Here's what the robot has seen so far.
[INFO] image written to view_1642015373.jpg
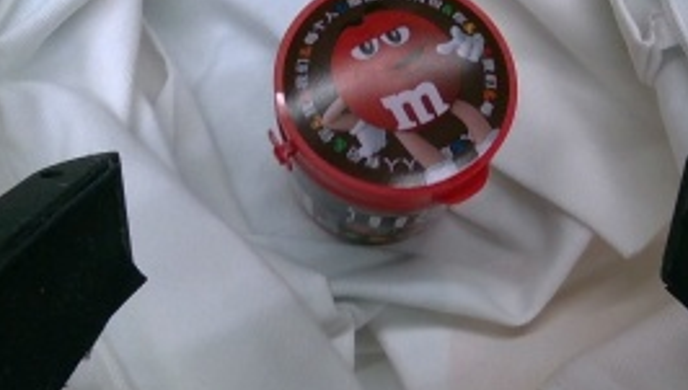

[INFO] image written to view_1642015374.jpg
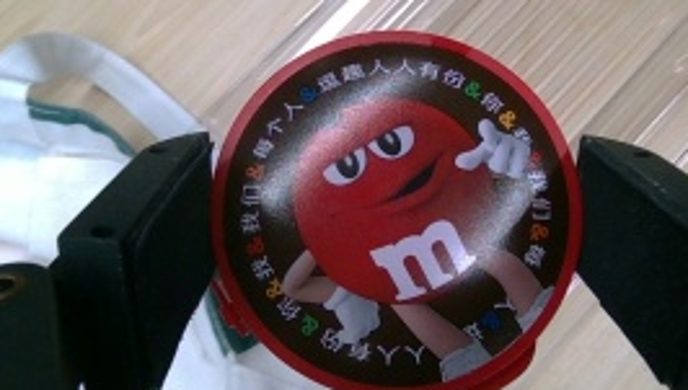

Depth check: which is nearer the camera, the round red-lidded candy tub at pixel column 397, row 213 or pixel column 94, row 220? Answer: pixel column 94, row 220
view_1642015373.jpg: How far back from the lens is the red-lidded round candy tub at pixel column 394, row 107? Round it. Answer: 14 cm
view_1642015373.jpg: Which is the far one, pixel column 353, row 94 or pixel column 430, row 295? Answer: pixel column 430, row 295
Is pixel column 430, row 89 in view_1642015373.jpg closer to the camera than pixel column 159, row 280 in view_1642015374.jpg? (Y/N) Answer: N
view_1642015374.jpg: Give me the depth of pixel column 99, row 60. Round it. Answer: 32 cm
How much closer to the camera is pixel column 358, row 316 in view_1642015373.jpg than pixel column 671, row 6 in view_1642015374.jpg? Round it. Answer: 15 cm
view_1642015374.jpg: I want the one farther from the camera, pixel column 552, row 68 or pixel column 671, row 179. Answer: pixel column 552, row 68
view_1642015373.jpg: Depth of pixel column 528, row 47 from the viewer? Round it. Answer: 22 cm
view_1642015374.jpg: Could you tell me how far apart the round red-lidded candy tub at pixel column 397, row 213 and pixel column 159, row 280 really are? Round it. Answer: 4 cm
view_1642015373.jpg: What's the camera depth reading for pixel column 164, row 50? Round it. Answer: 22 cm
